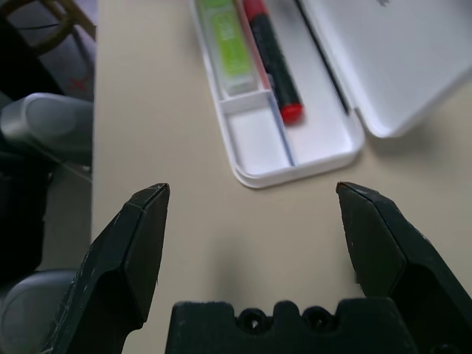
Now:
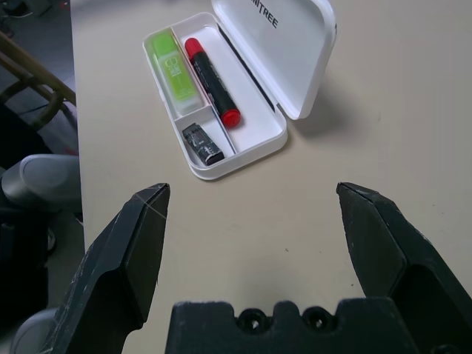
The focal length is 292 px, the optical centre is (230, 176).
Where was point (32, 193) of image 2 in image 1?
[33, 138]
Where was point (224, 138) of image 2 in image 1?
[278, 138]
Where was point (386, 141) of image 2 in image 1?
out of view
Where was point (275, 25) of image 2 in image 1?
[384, 4]
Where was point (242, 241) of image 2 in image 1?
[285, 275]
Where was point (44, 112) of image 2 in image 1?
[51, 35]
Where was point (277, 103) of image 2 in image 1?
[356, 107]
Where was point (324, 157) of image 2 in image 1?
[400, 188]
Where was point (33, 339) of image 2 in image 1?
[24, 304]
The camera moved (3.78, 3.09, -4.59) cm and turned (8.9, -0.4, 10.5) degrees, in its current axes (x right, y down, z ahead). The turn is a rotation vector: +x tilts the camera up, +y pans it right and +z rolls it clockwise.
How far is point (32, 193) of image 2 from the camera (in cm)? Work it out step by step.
Same point in image 1: (33, 138)
Lens distortion: small
Without the rotation = (33, 138) rotated by (-8.9, 0.4, -10.5) degrees = (36, 220)
Shift in y = 220 - 193 = 27 px
Pixels from centre = 220 - 176 = 44 px
Depth = (focal length * move down - pixels from centre * move ahead) / shift = (292 * 3.09 - 44 * (-4.59)) / 27 = (902.28 - (-201.96)) / 27 = 1104.24 / 27 = 40.9 cm
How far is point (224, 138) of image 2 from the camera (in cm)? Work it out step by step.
Same point in image 1: (278, 138)
Lens distortion: small
Without the rotation = (278, 138) rotated by (-8.9, 0.4, -10.5) degrees = (276, 175)
Shift in x = 276 - 224 = 52 px
Pixels from centre = 276 - 230 = 46 px
Depth = (focal length * move right - pixels from centre * move ahead) / shift = (292 * 3.78 - 46 * (-4.59)) / 52 = (1103.76 - (-211.14)) / 52 = 1314.9 / 52 = 25.3 cm
